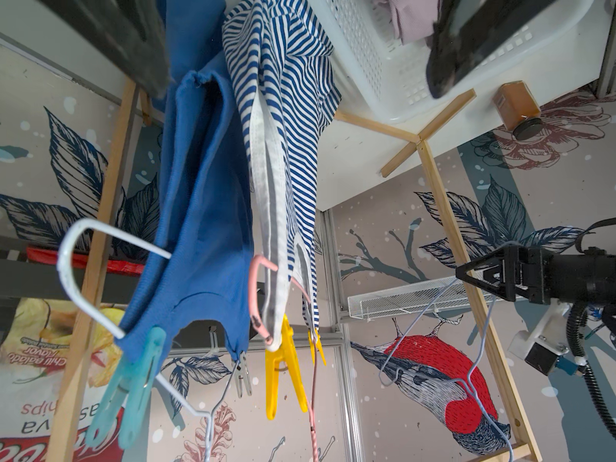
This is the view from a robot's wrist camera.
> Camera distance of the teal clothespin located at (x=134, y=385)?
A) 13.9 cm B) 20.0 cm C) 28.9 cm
A)
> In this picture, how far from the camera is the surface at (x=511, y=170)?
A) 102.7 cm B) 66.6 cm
B)
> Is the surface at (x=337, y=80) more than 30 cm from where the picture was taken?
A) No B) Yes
B)
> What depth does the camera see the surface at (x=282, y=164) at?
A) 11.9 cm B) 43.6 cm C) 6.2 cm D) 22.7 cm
D)
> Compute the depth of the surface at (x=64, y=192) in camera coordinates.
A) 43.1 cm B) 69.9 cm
A)
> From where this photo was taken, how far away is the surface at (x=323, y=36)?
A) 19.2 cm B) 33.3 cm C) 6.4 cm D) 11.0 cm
B)
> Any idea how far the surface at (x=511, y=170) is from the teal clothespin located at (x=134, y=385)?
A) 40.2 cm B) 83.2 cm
B)
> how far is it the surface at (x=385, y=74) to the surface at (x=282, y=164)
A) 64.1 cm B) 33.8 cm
B)
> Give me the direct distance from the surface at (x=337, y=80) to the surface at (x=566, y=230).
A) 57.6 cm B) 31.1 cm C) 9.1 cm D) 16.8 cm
A)
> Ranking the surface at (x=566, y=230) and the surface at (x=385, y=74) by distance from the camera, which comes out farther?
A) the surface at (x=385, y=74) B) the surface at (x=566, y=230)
B)
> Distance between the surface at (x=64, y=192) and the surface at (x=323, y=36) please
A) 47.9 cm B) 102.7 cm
A)
